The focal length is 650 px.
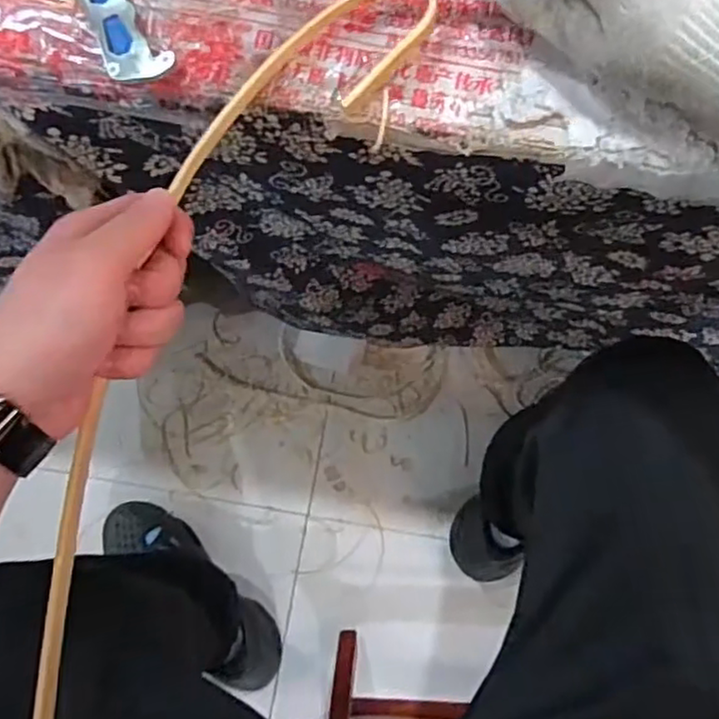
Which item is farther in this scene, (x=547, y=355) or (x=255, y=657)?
(x=547, y=355)

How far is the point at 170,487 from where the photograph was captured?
102.2cm

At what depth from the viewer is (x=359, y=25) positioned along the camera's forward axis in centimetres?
33.6

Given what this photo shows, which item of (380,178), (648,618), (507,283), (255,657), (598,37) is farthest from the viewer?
(255,657)

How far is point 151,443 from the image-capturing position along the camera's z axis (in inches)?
40.27

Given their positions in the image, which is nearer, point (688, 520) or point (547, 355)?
point (688, 520)

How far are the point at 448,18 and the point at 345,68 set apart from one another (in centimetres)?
6.5

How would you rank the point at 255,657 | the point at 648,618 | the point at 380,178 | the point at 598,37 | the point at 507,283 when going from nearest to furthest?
the point at 598,37 → the point at 380,178 → the point at 648,618 → the point at 507,283 → the point at 255,657

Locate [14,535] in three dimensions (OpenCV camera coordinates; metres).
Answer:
(-0.456, 0.225, 0.938)

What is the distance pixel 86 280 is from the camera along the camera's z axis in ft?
0.885

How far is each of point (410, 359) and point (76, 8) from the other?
2.434ft

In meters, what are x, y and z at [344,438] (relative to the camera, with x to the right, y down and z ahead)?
(-0.022, 0.111, 1.011)

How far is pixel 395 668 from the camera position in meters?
0.962

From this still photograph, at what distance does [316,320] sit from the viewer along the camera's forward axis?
0.820 m

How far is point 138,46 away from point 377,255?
303 mm

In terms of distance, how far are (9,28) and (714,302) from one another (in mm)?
535

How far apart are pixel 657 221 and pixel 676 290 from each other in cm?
15.3

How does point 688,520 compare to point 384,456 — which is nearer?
point 688,520

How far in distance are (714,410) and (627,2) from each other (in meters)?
0.315

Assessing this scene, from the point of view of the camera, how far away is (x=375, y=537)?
98.7cm

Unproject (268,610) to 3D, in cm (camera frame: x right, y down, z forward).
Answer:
(-12.3, 33.5, 97.1)

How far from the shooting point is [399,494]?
3.258 ft

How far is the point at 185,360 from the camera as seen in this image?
1031 mm
